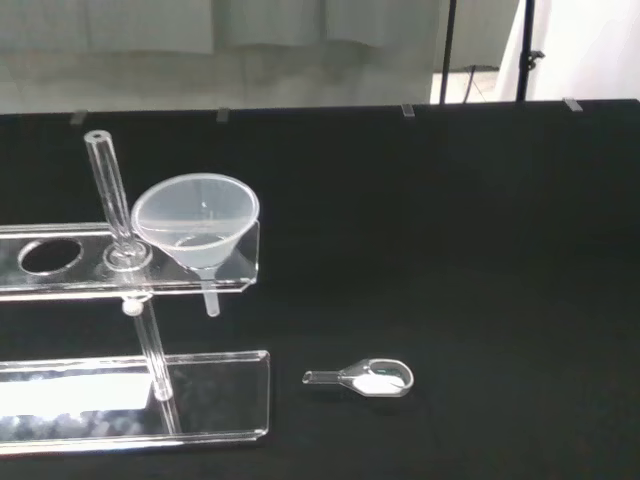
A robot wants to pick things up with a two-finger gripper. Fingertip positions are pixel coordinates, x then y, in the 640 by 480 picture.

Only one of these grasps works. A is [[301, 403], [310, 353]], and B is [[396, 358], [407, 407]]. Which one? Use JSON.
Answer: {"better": "B", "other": "off_balance"}

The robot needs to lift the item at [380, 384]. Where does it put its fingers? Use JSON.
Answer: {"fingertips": [[365, 406], [368, 355]]}

